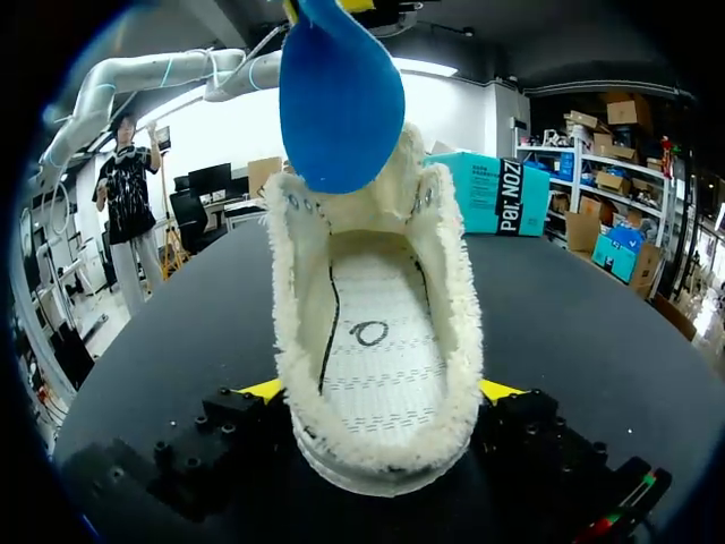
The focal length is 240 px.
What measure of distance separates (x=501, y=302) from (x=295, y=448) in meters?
0.194

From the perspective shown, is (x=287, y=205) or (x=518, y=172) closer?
(x=287, y=205)

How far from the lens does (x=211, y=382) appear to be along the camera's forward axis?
0.111 m

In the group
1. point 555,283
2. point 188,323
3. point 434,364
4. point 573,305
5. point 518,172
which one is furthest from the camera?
point 518,172

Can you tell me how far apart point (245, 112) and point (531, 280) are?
376.6 cm

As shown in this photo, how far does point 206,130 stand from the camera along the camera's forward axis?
2.205 meters

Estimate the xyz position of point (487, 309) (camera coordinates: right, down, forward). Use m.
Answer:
(0.091, 0.017, 0.183)

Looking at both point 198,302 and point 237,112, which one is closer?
point 198,302

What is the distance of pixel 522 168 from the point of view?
0.344m

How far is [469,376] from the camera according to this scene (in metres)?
0.068

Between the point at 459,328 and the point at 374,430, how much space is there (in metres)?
0.045

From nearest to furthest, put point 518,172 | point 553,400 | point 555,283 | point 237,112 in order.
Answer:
point 553,400, point 555,283, point 518,172, point 237,112

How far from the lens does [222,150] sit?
7.946 ft

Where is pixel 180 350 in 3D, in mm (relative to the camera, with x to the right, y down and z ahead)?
(-150, 47, 130)

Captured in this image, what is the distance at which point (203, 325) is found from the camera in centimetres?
16.0

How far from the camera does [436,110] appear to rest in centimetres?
248.2

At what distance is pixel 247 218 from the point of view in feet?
3.868

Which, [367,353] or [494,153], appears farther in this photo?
[494,153]

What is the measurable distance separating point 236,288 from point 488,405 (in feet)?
0.800

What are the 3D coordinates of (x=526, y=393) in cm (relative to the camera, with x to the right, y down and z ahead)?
(5.5, 3.9, 7.0)

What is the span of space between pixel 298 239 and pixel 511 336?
0.154m

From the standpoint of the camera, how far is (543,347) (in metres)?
0.137
